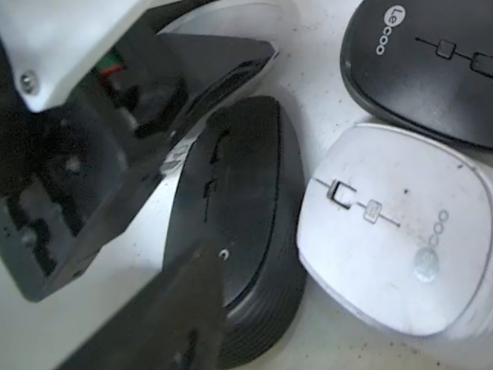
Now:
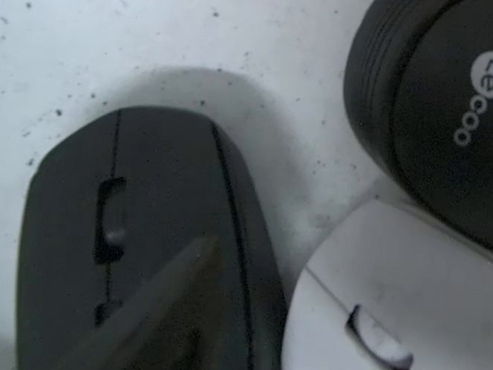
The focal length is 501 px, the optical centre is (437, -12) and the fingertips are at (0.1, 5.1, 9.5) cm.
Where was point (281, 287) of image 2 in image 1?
[302, 192]
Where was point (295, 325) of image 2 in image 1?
[304, 208]
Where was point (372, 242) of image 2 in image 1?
[346, 145]
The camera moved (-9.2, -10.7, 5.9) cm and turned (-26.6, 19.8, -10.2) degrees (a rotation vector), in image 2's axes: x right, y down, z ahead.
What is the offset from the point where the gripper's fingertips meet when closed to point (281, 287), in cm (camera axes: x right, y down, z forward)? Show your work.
In image 1: (302, 192)
Lens distortion: small
Corrected for the turn = (302, 192) rotated by (26.6, -19.8, 10.2) degrees = (86, -85)
Parallax in y = -85 - 287 = -372 px
Pixels from centre = -85 - (-12) = -73 px
Depth = (focal length * move down - pixels from centre * move ahead) / parallax = (501 * (-10.7) - (-73) * 5.9) / (-372) = (-5360.7 - (-430.7)) / (-372) = -4930 / (-372) = 13.3 cm
Right of the camera ~ -4.2 cm
Down from the camera ~ 7.4 cm
From the fingertips = (right, down, depth) - fingertips = (-4.2, 7.4, 13.3) - (0.1, 5.1, 9.5) = (-4.3, 2.3, 3.8) cm
Between the fingers? no
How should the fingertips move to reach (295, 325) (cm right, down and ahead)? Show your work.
In image 1: (304, 208)
Lens distortion: small
Corrected for the turn = (304, 208) rotated by (26.6, -19.8, 10.2) degrees = (89, -68)
Parallax in y = -68 - 325 = -393 px
Pixels from centre = -68 - (-12) = -56 px
Depth = (focal length * move down - pixels from centre * move ahead) / parallax = (501 * (-10.7) - (-56) * 5.9) / (-393) = (-5360.7 - (-330.4)) / (-393) = -5030.3 / (-393) = 12.8 cm
Right of the camera ~ -3.6 cm
Down from the camera ~ 8.0 cm
From the fingertips = (right, down, depth) - fingertips = (-3.6, 8.0, 12.8) - (0.1, 5.1, 9.5) = (-3.7, 2.9, 3.3) cm
Between the fingers? no
